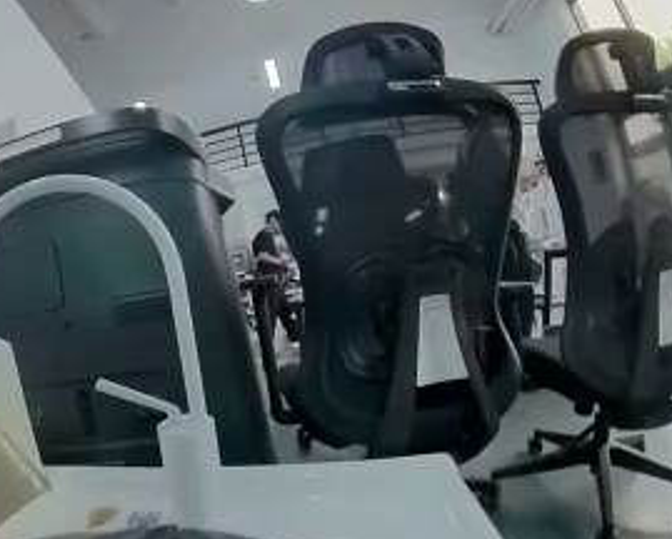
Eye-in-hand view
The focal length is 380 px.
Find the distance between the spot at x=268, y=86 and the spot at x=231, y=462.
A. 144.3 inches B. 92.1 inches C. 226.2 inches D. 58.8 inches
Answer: C. 226.2 inches
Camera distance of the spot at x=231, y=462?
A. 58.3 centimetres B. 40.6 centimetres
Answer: A. 58.3 centimetres
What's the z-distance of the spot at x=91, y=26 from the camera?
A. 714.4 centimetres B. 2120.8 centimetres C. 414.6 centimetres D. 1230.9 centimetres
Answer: C. 414.6 centimetres
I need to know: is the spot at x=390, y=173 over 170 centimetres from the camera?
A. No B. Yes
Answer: A. No
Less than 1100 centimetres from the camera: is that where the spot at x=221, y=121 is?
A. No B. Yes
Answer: B. Yes
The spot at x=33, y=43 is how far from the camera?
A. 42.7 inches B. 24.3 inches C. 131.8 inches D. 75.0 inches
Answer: D. 75.0 inches
